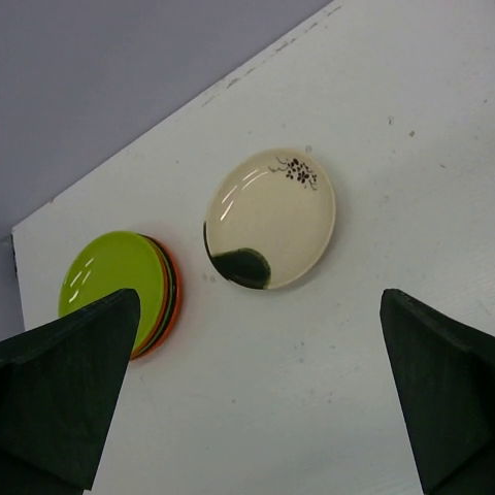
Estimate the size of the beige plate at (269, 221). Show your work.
Real size ≈ 15.1 cm
Opposite edges: (243, 284), (300, 152)
Size in the image = sqrt((300 - 243)^2 + (284 - 152)^2) = 144 px
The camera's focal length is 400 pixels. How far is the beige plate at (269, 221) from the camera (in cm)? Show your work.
Depth = focal length * real size / size in the image = 400 * 15.1 / 144 = 41.9 cm
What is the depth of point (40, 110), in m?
0.467
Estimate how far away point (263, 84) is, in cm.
48.3
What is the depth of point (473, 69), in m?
0.384
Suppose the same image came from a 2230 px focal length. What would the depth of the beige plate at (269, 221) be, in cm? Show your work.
Depth = focal length * real size / size in the image = 2230 * 15.1 / 144 = 233.8 cm
